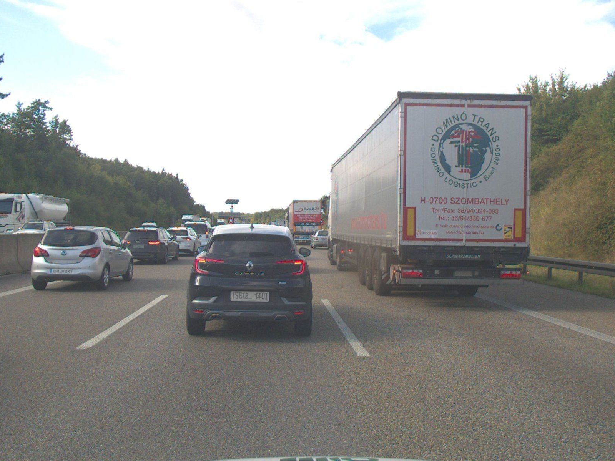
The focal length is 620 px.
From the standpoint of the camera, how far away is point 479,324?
404 inches

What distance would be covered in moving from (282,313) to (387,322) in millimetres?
2719

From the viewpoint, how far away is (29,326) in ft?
31.0

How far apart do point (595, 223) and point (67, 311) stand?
64.6ft

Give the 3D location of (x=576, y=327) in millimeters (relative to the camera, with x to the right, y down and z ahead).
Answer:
(4364, 1494, 10165)

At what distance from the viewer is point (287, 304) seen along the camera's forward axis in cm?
834

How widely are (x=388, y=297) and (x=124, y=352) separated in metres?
7.78

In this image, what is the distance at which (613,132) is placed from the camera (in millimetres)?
37095

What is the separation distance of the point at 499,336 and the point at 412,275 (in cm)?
309

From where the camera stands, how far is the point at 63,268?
14090 mm

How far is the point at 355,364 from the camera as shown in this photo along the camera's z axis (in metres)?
7.08

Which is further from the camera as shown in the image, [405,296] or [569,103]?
[569,103]

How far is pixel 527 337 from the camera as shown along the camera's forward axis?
906cm

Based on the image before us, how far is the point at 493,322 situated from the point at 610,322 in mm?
2011

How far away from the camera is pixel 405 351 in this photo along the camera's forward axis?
7963 millimetres

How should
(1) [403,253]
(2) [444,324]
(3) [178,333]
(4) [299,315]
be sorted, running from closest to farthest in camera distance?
(4) [299,315], (3) [178,333], (2) [444,324], (1) [403,253]

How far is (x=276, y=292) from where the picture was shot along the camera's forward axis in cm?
838

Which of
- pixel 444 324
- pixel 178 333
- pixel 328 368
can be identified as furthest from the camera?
pixel 444 324

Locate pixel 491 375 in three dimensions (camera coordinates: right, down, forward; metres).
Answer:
(1.99, 1.50, 6.77)

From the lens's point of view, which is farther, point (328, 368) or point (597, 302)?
point (597, 302)

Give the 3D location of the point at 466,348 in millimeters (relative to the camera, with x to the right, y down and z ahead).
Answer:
(2085, 1482, 8216)

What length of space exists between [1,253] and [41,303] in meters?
7.61
